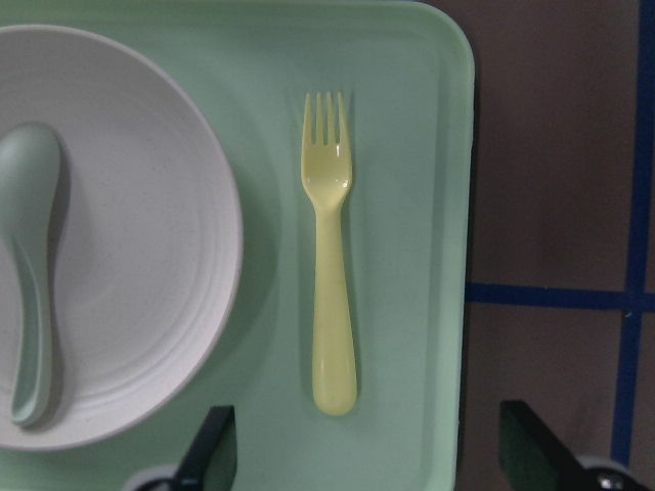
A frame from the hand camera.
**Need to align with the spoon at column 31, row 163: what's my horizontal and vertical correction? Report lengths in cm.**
The sideways and vertical offset from the gripper's axis to the spoon at column 31, row 163 is 15.7 centimeters to the left and 9.1 centimeters up.

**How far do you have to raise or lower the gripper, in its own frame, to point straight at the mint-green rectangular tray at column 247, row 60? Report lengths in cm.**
The gripper's vertical error to the mint-green rectangular tray at column 247, row 60, expressed in its own frame, is 14.4 centimeters up.

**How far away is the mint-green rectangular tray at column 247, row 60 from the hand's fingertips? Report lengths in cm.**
Measured from the fingertips, the mint-green rectangular tray at column 247, row 60 is 18.3 centimeters away.

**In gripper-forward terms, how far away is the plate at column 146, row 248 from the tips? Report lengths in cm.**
In the pointing direction, the distance still to close between the jaws and the plate at column 146, row 248 is 8.5 centimeters.

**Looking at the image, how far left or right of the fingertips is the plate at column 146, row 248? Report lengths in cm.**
The left-right offset of the plate at column 146, row 248 with respect to the end effector is 10.5 centimeters to the left.

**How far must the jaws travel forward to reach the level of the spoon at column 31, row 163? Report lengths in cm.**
Along the gripper's pointing direction, the spoon at column 31, row 163 lies ahead of the fingertips by 7.7 centimeters.

